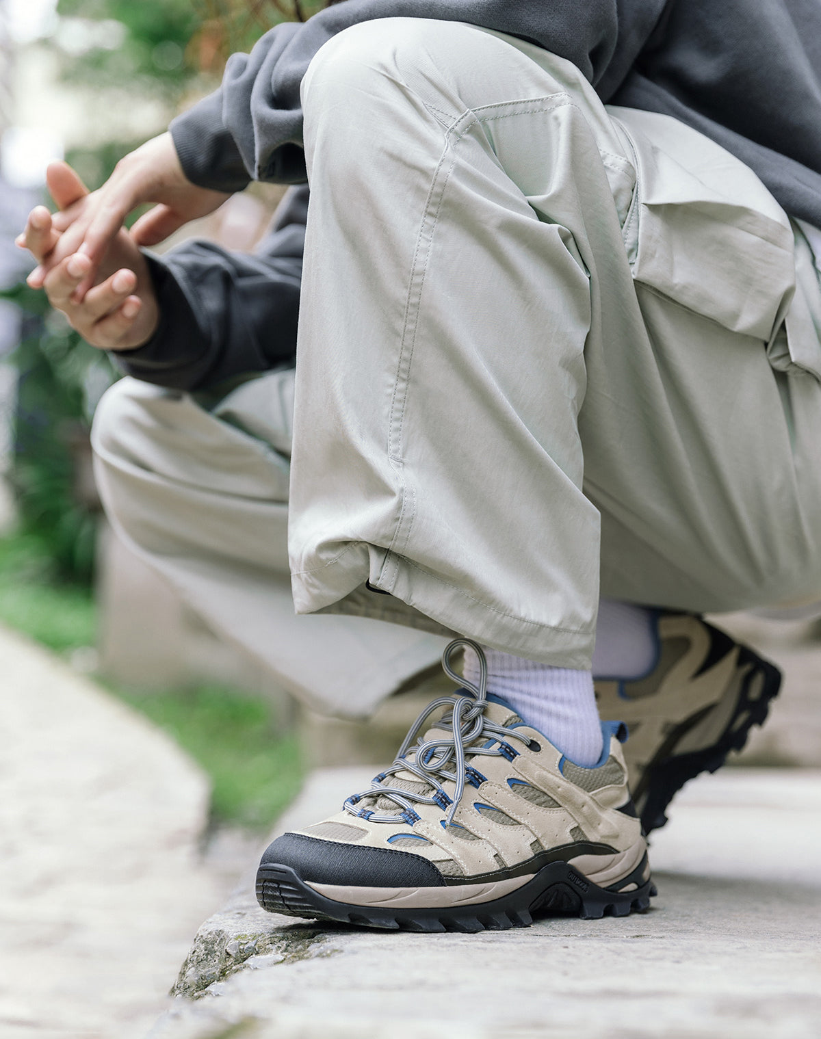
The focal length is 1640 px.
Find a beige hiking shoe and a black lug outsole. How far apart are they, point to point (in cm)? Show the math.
Beige hiking shoe: at (468, 832), depth ≈ 114.2 cm
Black lug outsole: at (456, 918), depth ≈ 112.4 cm
Gap across the image ≈ 5.7 cm
Depth gap = 114.2 − 112.4 = 1.8 cm
Distance = √(gap across the image² + depth gap²) = √(5.7² + 1.8²) = 6.0 cm
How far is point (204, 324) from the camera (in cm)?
153.8
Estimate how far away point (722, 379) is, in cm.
126.8
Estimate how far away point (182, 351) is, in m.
1.526
